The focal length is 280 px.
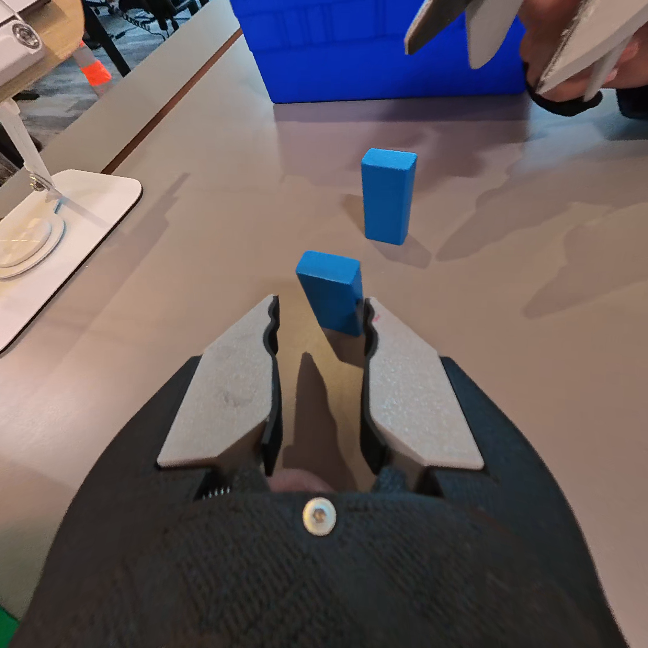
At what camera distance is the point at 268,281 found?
214 mm

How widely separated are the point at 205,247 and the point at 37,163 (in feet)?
0.677

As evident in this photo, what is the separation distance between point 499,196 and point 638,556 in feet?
0.696

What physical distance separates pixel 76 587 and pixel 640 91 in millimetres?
369

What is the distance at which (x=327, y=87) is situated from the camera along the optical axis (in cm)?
29.7

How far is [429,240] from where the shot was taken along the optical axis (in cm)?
20.2

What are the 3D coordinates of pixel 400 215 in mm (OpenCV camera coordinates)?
(50, -71, 180)

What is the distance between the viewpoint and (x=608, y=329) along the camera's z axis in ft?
0.504

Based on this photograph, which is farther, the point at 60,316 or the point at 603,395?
the point at 60,316

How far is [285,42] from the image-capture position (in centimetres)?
26.9

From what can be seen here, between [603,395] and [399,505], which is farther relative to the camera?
[603,395]

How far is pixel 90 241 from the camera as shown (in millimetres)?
273

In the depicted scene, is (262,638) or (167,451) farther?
(167,451)

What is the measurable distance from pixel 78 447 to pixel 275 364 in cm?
18.4

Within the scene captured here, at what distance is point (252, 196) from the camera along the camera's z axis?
10.32 inches

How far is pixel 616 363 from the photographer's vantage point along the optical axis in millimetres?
145

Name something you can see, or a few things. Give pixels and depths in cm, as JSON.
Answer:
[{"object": "blue bin", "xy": [367, 47], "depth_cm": 25.5}, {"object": "grey table", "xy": [214, 194], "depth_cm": 27.6}]

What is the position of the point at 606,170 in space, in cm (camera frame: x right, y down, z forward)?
(20.4, -11.0, 20.0)
